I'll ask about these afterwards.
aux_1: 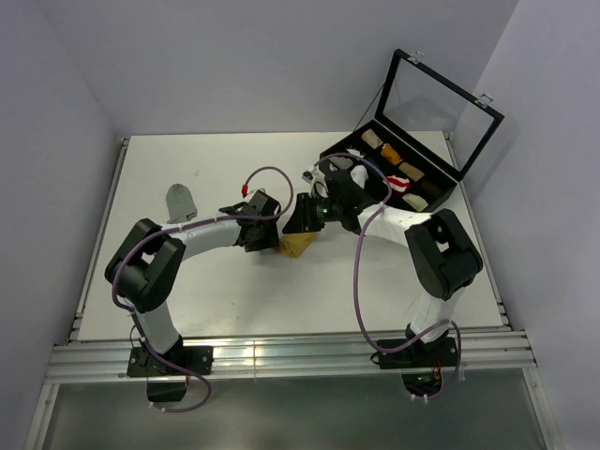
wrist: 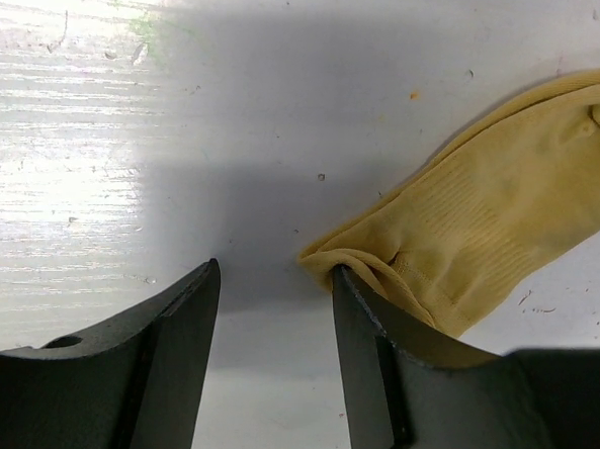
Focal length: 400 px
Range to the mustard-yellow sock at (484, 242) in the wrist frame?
16.2cm
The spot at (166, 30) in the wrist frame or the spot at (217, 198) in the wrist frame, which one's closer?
the spot at (166, 30) in the wrist frame
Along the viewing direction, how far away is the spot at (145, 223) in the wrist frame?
13.9cm
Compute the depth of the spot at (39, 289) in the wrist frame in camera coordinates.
14.1cm
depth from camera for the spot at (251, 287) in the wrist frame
15.9cm
